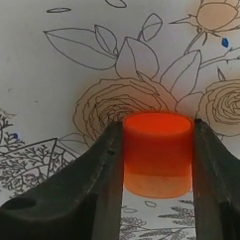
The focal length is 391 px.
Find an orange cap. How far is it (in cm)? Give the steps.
Pixel: (157, 142)
Edge pixels: (157, 112), (157, 198)
Size in the image = 198 - 112 = 86 px
Physical size ≈ 3.3 cm
Depth = focal length × physical size / size in the image = 391 × 3.3 / 86 = 15.0 cm
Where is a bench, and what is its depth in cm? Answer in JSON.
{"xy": [15, 48], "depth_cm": 13.4}
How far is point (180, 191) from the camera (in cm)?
14.9
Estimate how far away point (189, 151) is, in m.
0.142
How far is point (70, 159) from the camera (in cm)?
15.9
